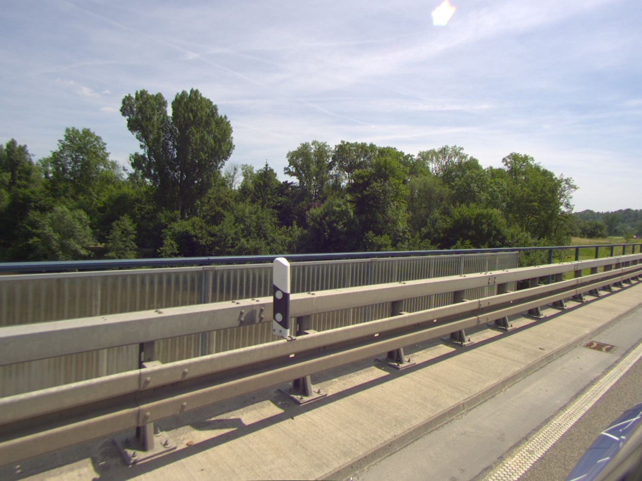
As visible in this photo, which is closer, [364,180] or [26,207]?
[364,180]

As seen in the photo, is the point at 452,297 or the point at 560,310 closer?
the point at 452,297

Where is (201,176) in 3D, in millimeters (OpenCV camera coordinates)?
(-23950, -12369, 78006)

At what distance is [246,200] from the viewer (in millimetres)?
69844

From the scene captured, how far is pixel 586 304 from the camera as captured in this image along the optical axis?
8.32 m

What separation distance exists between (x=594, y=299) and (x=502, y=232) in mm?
51089

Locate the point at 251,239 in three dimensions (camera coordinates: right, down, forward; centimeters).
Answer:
(-1129, -12, 6424)

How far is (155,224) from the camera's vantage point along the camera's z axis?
73227 millimetres

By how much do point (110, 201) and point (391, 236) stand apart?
175 ft

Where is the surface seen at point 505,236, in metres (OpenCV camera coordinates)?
(25.39, -0.59, 56.95)

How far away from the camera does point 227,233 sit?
206 feet

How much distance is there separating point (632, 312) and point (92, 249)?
260 feet

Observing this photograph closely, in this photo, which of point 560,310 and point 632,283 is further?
point 632,283

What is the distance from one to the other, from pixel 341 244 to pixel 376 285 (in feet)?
202

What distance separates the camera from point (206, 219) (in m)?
71.4

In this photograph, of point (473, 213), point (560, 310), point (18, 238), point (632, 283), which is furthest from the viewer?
point (18, 238)

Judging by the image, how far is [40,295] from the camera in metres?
2.81

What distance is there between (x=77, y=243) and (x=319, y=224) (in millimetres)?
43079

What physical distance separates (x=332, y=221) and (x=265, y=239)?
529 inches

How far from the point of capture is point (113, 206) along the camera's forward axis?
237ft

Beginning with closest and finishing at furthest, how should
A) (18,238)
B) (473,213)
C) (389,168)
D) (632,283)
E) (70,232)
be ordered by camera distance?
(632,283), (473,213), (389,168), (70,232), (18,238)

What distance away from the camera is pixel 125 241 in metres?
68.9

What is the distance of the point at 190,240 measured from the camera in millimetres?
68340
